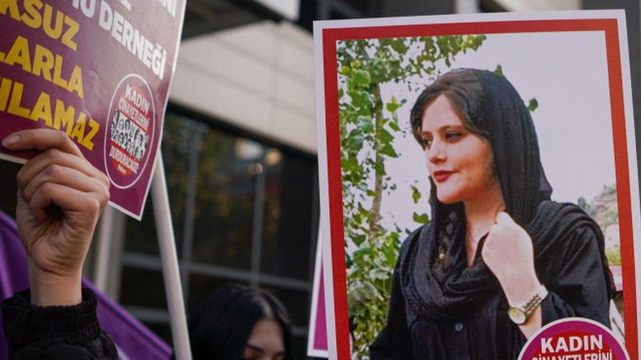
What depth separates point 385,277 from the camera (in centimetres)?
140

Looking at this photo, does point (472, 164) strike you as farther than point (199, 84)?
No

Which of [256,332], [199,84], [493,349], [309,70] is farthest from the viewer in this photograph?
[309,70]

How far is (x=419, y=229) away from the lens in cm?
141

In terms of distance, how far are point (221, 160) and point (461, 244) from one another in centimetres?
598

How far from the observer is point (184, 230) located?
7051 millimetres

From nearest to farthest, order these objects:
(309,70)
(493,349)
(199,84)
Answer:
(493,349) < (199,84) < (309,70)

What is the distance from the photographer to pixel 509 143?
1.42 m

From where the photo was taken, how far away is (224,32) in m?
6.93

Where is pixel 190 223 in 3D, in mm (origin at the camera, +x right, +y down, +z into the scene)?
(-1009, 342, 7074)

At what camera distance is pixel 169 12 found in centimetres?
170

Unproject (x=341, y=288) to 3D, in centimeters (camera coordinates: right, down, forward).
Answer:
(3, 17, 140)

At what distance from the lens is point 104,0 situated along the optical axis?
1.50 m

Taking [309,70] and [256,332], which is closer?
[256,332]

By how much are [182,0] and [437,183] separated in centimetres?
66

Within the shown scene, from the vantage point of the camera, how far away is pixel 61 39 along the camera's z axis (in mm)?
1416

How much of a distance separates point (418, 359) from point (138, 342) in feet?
5.78

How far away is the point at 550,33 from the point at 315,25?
38cm

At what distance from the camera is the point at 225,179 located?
7.50 meters

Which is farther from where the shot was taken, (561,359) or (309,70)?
(309,70)

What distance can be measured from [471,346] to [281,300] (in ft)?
22.7

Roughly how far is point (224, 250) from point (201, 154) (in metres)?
0.88

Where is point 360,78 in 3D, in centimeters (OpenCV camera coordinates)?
(6, -16, 146)
